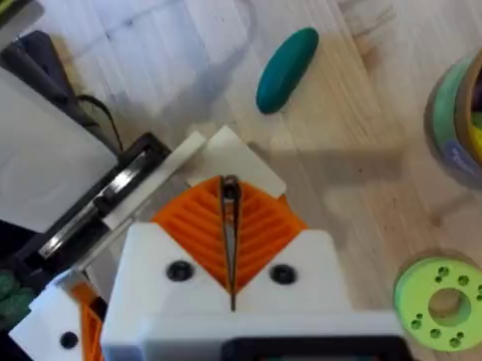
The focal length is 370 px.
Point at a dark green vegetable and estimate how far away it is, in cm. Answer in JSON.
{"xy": [288, 69], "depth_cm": 34.1}
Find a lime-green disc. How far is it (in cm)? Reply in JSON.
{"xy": [446, 294], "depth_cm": 36.2}
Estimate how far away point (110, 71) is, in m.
0.39
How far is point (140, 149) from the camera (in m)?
0.20
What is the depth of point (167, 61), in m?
0.38
